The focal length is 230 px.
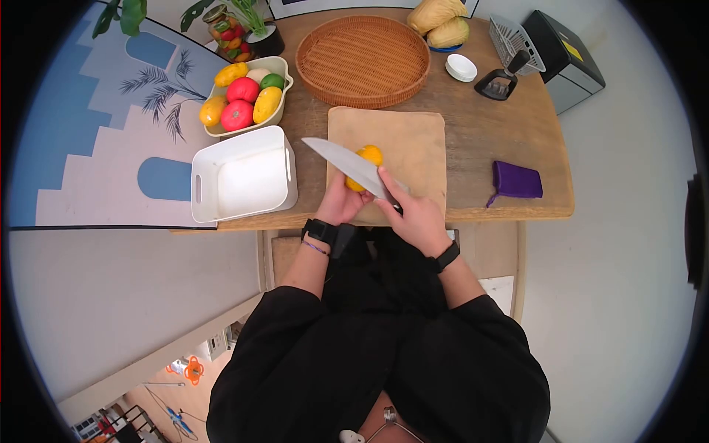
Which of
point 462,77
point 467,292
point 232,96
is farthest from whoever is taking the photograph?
point 462,77

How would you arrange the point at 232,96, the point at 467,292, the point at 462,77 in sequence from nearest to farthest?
1. the point at 467,292
2. the point at 232,96
3. the point at 462,77

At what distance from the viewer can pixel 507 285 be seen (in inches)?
50.22

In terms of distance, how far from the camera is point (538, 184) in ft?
1.444

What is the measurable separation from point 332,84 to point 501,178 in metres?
0.478

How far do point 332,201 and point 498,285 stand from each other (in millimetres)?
1382

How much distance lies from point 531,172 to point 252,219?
0.709m

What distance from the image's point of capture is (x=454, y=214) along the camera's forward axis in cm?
48.5

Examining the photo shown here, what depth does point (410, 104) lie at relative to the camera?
19.28 inches

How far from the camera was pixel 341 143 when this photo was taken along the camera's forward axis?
0.468 meters

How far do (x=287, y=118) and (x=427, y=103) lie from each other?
0.354m

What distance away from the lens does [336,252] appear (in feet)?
1.367

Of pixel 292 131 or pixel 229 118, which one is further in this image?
pixel 292 131

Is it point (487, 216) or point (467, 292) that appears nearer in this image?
point (467, 292)

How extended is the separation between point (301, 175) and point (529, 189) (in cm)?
56.4

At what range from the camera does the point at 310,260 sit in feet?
1.314

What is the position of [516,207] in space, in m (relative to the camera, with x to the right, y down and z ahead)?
(0.410, -0.064, 0.475)

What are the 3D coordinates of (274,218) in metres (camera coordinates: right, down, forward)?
(-0.195, -0.033, 0.508)

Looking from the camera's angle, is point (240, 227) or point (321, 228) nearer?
point (321, 228)

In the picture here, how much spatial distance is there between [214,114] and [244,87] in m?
0.092

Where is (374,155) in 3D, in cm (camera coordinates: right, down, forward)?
(3.0, -13.4, 37.7)

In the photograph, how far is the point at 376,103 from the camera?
466 millimetres

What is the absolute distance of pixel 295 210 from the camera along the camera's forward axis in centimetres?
50.2
